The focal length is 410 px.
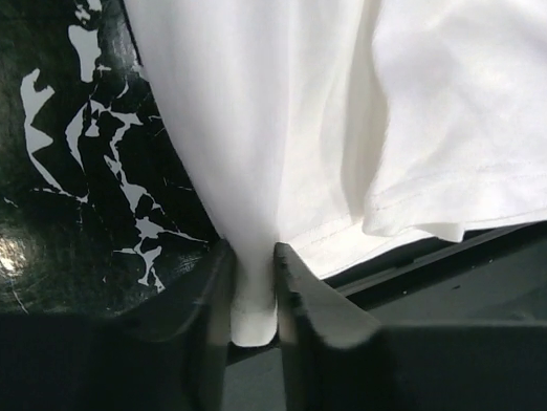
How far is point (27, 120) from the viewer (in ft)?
0.357

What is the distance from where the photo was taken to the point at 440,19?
0.137m

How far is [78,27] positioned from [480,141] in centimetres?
13.9

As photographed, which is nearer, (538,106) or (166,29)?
(166,29)

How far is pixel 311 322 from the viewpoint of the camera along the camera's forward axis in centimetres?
7.7

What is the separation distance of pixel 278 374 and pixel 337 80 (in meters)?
0.133

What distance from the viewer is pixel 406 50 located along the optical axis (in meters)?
0.135

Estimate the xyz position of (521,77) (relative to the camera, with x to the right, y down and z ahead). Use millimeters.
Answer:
(93, -48, 155)

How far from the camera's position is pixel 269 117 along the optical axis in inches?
4.96

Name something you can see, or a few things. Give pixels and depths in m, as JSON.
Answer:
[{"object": "cloth", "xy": [255, 304], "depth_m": 0.148}]

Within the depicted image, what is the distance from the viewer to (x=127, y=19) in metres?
0.110

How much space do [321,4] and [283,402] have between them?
0.173m

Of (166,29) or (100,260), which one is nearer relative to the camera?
(166,29)

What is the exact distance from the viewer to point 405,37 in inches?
5.26

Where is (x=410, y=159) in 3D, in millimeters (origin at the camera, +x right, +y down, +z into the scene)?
(48, -16, 146)

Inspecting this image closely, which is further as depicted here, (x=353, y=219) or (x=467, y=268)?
(x=467, y=268)

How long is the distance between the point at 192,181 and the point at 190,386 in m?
0.083

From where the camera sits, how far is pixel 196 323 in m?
0.076
